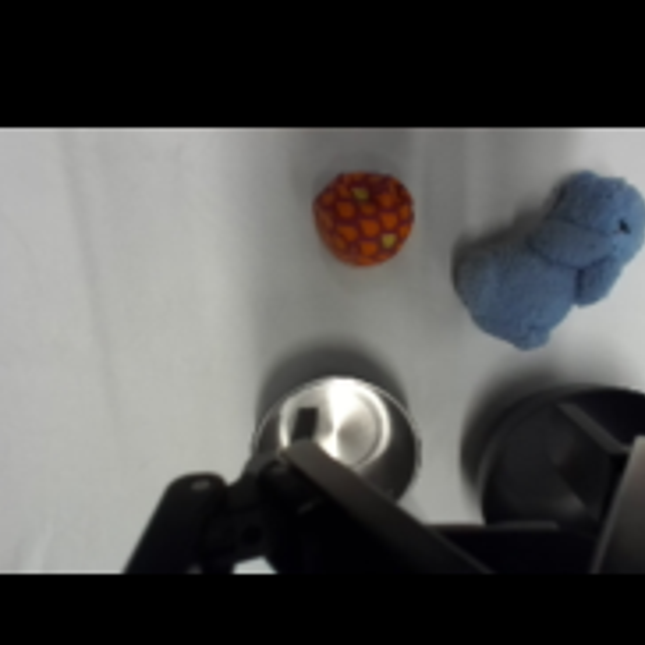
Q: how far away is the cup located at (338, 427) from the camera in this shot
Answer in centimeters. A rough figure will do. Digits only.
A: 37
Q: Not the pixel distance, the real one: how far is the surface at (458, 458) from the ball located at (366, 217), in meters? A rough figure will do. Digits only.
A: 0.23
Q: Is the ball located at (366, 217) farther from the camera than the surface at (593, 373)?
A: nope
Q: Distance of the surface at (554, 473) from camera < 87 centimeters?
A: yep
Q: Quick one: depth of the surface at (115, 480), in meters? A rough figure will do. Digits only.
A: 0.38
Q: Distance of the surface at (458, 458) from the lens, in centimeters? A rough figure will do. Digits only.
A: 37
